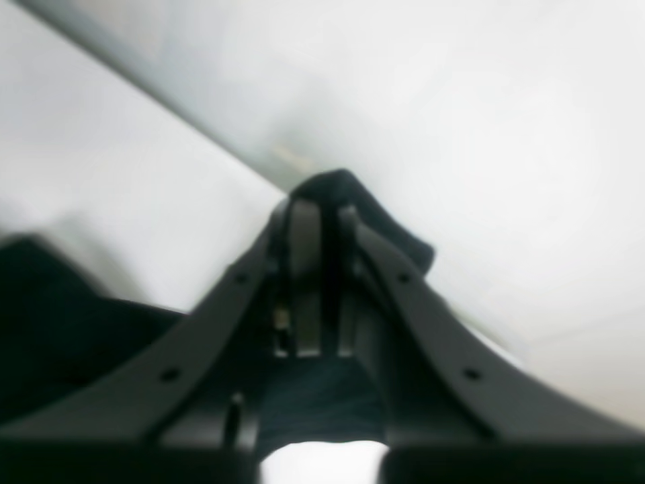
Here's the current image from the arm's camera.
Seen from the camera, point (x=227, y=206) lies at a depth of 20.1 inches.
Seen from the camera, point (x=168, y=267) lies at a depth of 17.1 inches.
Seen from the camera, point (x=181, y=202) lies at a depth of 18.9 inches.
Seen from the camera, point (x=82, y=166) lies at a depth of 17.4 inches.
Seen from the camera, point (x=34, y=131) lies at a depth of 17.0 inches.
